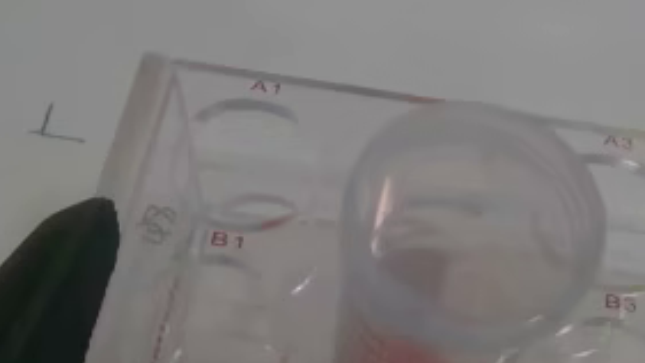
depth from camera for pixel (274, 343)
(Unit: cm) -> 19.9
Quick check: how far is pixel (35, 8) from pixel (171, 219) (cm)? -> 10.3
Report the depth value at pixel (171, 219). (Unit: cm) -> 22.5
Compute the depth of pixel (67, 175) in camera coordinates. (Unit: cm) -> 23.4
Is the camera more than 50 centimetres away from pixel (125, 336)? Return a boolean. -> false
